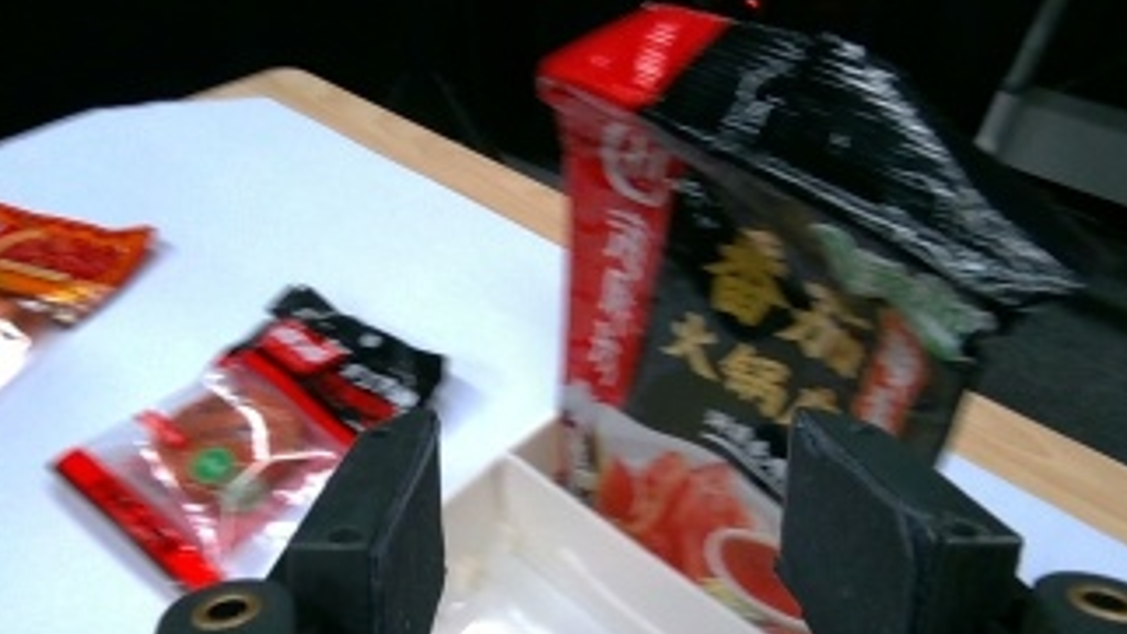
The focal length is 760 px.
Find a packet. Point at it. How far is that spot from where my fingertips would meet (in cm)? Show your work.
Where the fingertips would meet: at (608, 457), depth ≈ 11.2 cm
Packet: at (208, 474), depth ≈ 31.8 cm
Forward = object depth - fingertip depth = 31.8 - 11.2 = 20.6 cm
Right of the fingertips ≈ -15.1 cm
Down from the fingertips ≈ 1.9 cm
Straight-line distance = √(forward² + right² + down²) = √(20.6² + (-15.1)² + 1.9²) = 25.6 cm
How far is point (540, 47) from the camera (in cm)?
155.2
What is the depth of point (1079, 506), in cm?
36.1
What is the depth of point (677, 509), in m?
0.240
